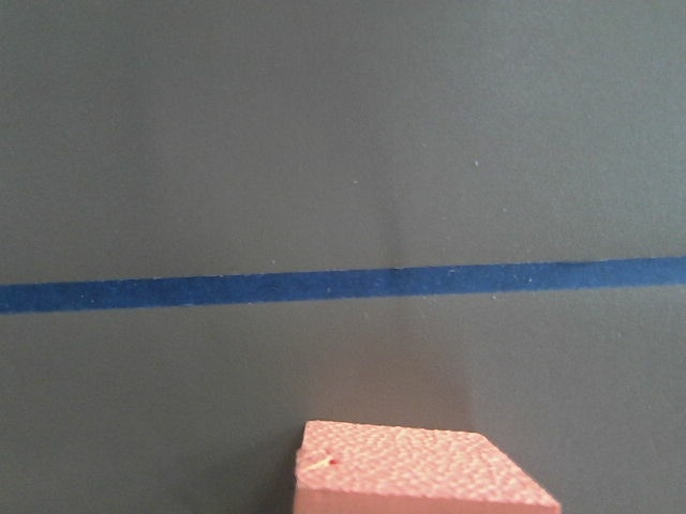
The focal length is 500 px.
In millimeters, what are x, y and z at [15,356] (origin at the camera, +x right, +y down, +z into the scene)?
(-111, 33, 168)

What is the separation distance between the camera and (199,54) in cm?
17.8

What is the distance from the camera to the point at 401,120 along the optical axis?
0.583 ft

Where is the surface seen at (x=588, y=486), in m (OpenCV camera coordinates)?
(0.084, 0.078, 0.170)

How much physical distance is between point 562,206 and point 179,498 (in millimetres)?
166

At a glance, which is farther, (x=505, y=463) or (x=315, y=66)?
(x=315, y=66)

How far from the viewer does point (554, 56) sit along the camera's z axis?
0.594 ft

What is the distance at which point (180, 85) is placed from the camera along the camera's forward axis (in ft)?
0.58

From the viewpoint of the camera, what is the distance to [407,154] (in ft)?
0.58

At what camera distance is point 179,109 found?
176 mm

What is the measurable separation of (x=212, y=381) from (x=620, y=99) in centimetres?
17.6

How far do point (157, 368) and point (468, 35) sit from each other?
161mm

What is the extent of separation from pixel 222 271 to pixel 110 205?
0.149 feet

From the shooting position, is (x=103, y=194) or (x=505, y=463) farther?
(x=103, y=194)

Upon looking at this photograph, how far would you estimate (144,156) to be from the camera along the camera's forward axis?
175 millimetres

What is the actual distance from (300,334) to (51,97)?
12.1 centimetres

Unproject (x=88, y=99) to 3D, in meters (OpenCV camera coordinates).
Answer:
(-0.090, -0.057, 0.176)

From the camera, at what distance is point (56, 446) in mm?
166

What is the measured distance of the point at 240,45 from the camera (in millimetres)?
178

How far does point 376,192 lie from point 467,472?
94mm

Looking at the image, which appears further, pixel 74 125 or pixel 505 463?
pixel 74 125
